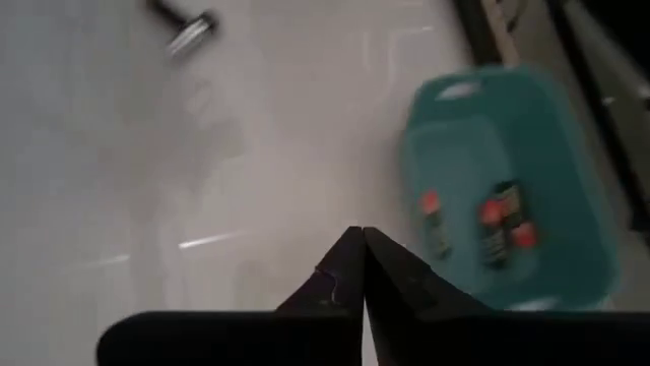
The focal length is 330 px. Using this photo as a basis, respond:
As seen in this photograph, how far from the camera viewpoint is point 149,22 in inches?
10.37

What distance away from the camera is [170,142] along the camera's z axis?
244 millimetres

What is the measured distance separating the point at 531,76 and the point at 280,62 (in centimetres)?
18.0

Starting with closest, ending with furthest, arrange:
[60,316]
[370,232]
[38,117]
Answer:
[370,232]
[60,316]
[38,117]

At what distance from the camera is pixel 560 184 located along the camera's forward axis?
216 mm

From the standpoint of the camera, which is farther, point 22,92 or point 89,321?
point 22,92

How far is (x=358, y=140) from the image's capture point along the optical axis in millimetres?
256

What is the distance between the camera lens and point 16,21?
0.834 ft

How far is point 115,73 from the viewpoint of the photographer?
9.92 inches

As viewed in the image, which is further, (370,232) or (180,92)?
(180,92)

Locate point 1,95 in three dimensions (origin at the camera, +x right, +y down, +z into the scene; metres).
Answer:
(-0.240, -0.066, 0.241)

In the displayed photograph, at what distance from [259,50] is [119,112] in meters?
0.117

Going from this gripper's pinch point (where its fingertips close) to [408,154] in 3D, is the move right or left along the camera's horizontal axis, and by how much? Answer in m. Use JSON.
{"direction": "right", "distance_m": 0.045}

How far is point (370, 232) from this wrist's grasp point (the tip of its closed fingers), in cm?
1.0

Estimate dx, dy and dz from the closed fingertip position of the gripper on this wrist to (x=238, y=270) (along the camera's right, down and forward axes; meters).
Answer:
(-0.073, 0.041, 0.120)

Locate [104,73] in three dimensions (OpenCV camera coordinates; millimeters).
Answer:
(-172, -86, 251)

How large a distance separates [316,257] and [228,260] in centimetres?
6.2

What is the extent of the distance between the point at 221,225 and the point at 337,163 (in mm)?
96

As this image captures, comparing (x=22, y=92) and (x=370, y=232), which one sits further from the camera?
(x=22, y=92)

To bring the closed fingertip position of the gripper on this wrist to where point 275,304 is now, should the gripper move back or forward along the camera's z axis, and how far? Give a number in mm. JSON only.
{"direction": "forward", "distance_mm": 117}

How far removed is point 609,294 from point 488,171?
4.21 inches

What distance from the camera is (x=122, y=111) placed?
0.246 metres

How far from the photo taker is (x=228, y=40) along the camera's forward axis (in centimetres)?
26.6

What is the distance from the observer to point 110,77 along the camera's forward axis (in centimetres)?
25.1

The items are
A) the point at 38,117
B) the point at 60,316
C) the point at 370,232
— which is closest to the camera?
the point at 370,232

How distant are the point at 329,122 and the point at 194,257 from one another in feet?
0.458

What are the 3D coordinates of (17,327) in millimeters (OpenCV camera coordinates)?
(-199, 91, 210)
